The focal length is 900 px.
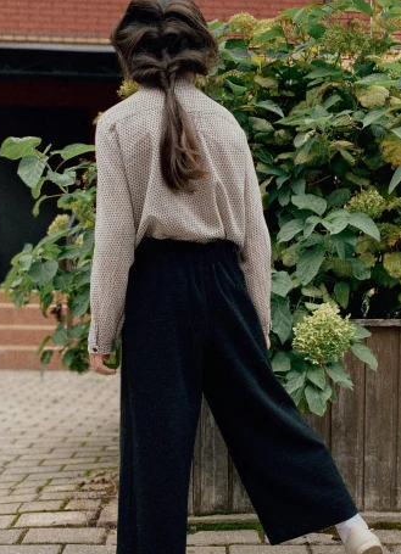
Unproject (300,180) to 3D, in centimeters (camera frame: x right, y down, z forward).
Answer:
(40, -38, 362)

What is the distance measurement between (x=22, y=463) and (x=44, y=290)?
1256 millimetres

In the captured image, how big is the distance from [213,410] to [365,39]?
1.76 metres

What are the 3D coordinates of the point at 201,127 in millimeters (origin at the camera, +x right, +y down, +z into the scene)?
(4, -426, 2589)

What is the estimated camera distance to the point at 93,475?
436cm

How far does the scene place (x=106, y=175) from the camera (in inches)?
99.7

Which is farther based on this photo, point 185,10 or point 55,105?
point 55,105

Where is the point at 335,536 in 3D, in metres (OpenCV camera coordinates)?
(0.51, 0.98, 3.30)

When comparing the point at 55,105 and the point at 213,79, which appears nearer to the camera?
the point at 213,79

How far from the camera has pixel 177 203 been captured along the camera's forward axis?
253cm

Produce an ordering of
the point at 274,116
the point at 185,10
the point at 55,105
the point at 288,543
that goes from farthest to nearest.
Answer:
1. the point at 55,105
2. the point at 274,116
3. the point at 288,543
4. the point at 185,10

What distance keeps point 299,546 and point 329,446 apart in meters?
0.42

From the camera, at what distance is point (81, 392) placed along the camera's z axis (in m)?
7.66

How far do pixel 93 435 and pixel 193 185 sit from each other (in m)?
3.43

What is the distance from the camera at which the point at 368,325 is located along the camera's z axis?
11.3 ft

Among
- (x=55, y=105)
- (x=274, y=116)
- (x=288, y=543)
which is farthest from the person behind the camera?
(x=55, y=105)

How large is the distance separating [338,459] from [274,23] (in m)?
1.82

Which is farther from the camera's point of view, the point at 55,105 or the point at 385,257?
the point at 55,105

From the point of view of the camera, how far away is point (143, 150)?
2532 millimetres

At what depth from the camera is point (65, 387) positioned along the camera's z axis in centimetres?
795

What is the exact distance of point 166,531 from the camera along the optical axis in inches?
101

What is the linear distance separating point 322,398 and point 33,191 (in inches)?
58.8

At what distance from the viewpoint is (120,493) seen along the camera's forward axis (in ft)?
8.90
